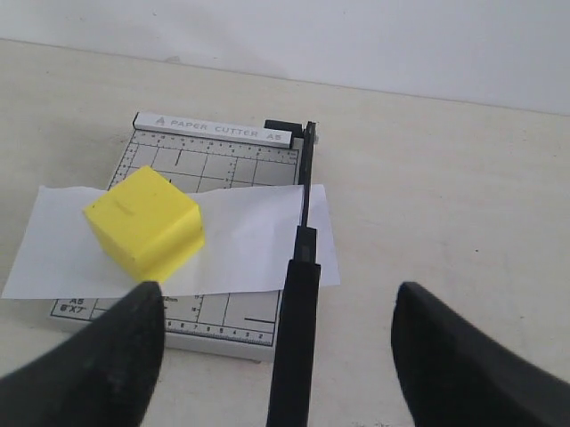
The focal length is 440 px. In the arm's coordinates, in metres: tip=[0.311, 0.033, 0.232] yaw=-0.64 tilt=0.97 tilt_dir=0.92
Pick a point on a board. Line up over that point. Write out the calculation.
Board: at (234, 325)
Going straight down, the gripper lands at: (272, 397)
Error right in the picture ≈ -0.028 m
Error up in the picture ≈ 0.074 m
Picture right, in the arm's axes = (cos(yaw), sin(yaw)) = (cos(-0.64), sin(-0.64)) = (0.802, -0.597)
Picture up, in the arm's axes = (-sin(yaw), cos(yaw)) = (0.597, 0.802)
Move = error right × picture right + error up × picture up = -0.028 × (0.802, -0.597) + 0.074 × (0.597, 0.802) = (0.022, 0.076) m
Goal = tip + move = (0.311, 0.033) + (0.022, 0.076) = (0.333, 0.109) m
Length of the move = √(0.022² + 0.076²) = 0.079 m
Already lined up (within 0.02 m)? 0.079 ≥ 0.02, so no
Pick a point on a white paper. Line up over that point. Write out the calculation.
White paper: at (250, 222)
Going straight down, the gripper lands at: (272, 397)
Error right in the picture ≈ -0.019 m
Error up in the picture ≈ 0.165 m
Picture right, in the arm's axes = (cos(yaw), sin(yaw)) = (cos(-0.64), sin(-0.64)) = (0.802, -0.597)
Picture up, in the arm's axes = (-sin(yaw), cos(yaw)) = (0.597, 0.802)
Move = error right × picture right + error up × picture up = -0.019 × (0.802, -0.597) + 0.165 × (0.597, 0.802) = (0.083, 0.144) m
Goal = tip + move = (0.311, 0.033) + (0.083, 0.144) = (0.394, 0.177) m
Length of the move = √(0.083² + 0.144²) = 0.166 m
Already lined up (within 0.02 m)? 0.166 ≥ 0.02, so no
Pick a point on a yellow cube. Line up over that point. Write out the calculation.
Yellow cube: at (145, 222)
Going straight down, the gripper lands at: (272, 397)
Error right in the picture ≈ -0.093 m
Error up in the picture ≈ 0.128 m
Picture right, in the arm's axes = (cos(yaw), sin(yaw)) = (cos(-0.64), sin(-0.64)) = (0.802, -0.597)
Picture up, in the arm's axes = (-sin(yaw), cos(yaw)) = (0.597, 0.802)
Move = error right × picture right + error up × picture up = -0.093 × (0.802, -0.597) + 0.128 × (0.597, 0.802) = (0.002, 0.158) m
Goal = tip + move = (0.311, 0.033) + (0.002, 0.158) = (0.313, 0.191) m
Length of the move = √(0.002² + 0.158²) = 0.158 m
Already lined up (within 0.02 m)? 0.158 ≥ 0.02, so no
